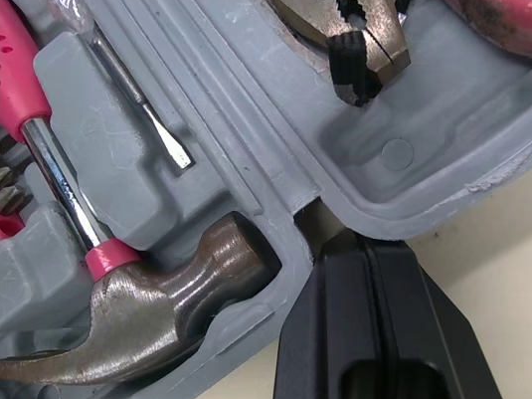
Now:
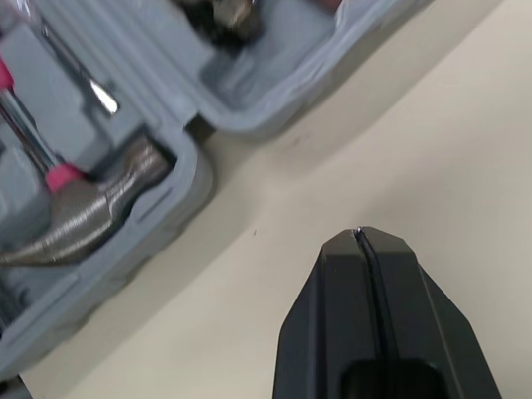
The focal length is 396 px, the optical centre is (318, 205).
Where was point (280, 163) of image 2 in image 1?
hidden
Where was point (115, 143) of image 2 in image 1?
[185, 213]
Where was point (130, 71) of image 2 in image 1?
[218, 120]
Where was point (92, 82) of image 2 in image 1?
[158, 122]
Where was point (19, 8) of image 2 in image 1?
[64, 6]
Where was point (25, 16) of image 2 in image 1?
[71, 18]
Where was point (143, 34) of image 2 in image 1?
[238, 65]
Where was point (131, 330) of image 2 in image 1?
out of view
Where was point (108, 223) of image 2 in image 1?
[172, 339]
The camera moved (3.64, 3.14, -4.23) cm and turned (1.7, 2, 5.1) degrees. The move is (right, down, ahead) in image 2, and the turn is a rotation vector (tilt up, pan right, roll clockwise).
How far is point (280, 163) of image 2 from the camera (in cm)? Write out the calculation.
Same point in image 1: hidden, so can't triangulate
Estimated depth ~ 13.9 cm
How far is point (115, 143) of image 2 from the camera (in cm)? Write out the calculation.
Same point in image 1: (185, 213)
Lens distortion: small
With the camera's turn undone = (185, 213) rotated by (-1.7, -2, -5.1) degrees = (171, 238)
Disparity in y = 238 - 143 = 95 px
Pixels from centre = 238 - 205 = 33 px
Depth = (focal length * move down - pixels from centre * move ahead) / disparity = (396 * 3.14 - 33 * (-4.23)) / 95 = (1243.44 - (-139.59)) / 95 = 1383.03 / 95 = 14.6 cm
